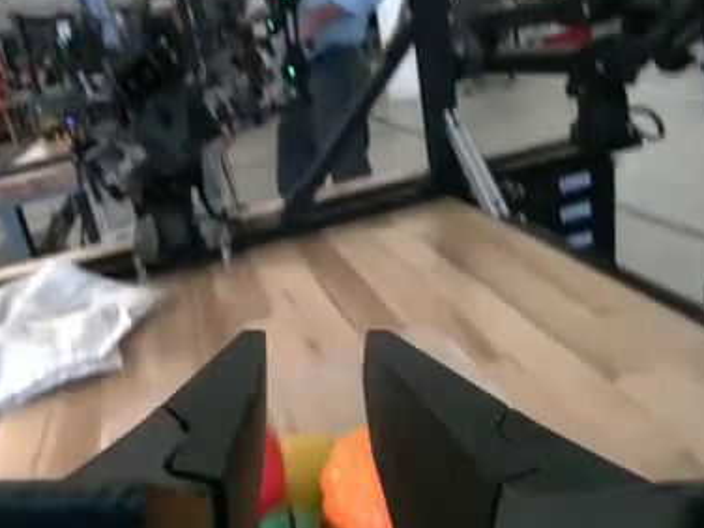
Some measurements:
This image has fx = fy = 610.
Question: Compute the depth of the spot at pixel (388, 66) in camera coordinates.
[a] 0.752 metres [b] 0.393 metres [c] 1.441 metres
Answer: [a]

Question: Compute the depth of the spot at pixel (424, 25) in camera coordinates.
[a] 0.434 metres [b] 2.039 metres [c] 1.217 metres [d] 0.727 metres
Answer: [d]

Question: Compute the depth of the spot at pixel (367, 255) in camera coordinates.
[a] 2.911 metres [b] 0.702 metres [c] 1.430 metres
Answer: [b]

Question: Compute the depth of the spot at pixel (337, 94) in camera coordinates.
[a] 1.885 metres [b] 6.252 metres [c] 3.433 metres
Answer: [a]

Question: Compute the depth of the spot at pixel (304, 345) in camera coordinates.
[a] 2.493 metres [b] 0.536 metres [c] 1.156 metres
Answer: [b]

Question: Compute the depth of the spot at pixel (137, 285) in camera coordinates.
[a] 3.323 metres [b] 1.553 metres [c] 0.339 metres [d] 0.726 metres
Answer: [d]

